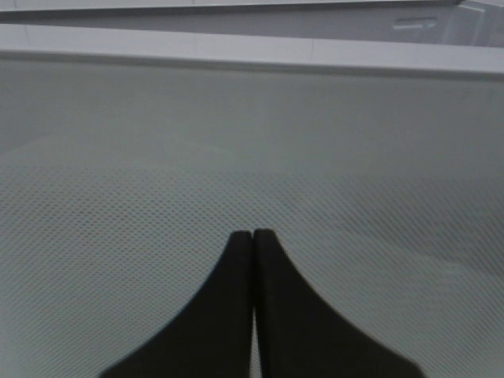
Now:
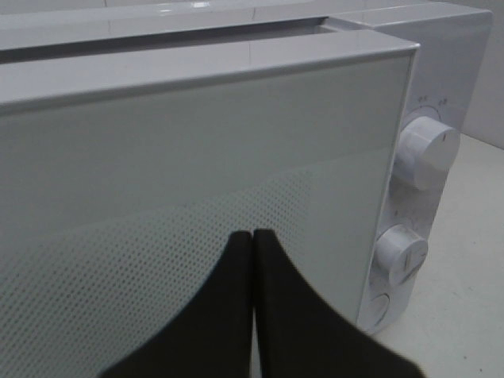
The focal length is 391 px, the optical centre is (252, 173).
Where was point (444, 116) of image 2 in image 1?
out of view
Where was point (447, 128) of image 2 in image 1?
out of view
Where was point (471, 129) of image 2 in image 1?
out of view
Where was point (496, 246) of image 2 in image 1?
out of view
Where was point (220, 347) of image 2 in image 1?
on the gripper
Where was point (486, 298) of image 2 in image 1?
out of view
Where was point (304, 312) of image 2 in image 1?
on the gripper
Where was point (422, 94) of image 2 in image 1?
out of view
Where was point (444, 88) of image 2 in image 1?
out of view
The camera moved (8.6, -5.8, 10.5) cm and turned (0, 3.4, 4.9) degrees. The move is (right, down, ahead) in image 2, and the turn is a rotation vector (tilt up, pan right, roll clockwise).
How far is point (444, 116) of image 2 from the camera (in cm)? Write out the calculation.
Match in image 1: out of view, so can't triangulate
Depth by eye ~ 21.6 cm
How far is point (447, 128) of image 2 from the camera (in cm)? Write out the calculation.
Match in image 1: out of view, so can't triangulate
Depth by eye ~ 19.7 cm
